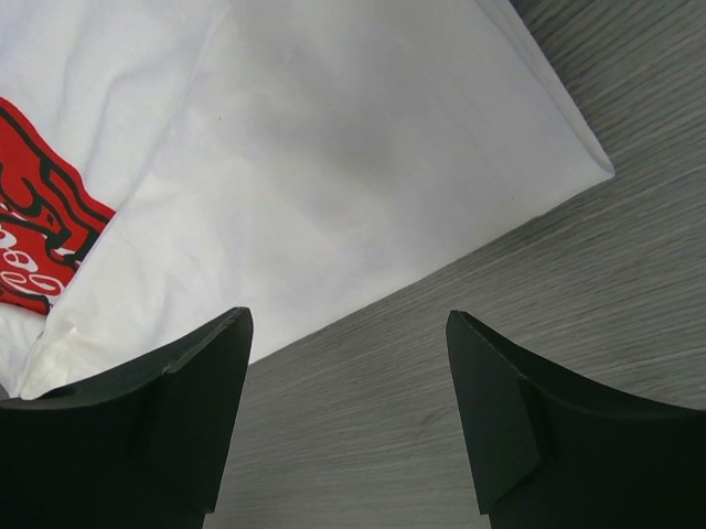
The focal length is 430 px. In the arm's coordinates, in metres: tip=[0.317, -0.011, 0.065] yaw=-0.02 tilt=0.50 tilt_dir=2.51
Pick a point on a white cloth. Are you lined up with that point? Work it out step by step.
White cloth: at (295, 159)
Spot straight below the gripper: (392, 250)
Offset right in the image: about -0.047 m
Offset up in the image: about 0.032 m
Image right, in the arm's axes = (cos(yaw), sin(yaw)) = (cos(-0.02), sin(-0.02)) = (1.000, -0.020)
Image up, in the arm's axes = (-sin(yaw), cos(yaw)) = (0.020, 1.000)
Move = offset right * image right + offset up * image up = -0.047 * (1.000, -0.020) + 0.032 * (0.020, 1.000) = (-0.046, 0.033) m
Goal = tip + move = (0.317, -0.011) + (-0.046, 0.033) = (0.271, 0.022) m
Distance to move = sqrt((-0.046)^2 + 0.033^2) = 0.057 m
Lined up (within 0.02 m)? 0.057 >= 0.02, so no
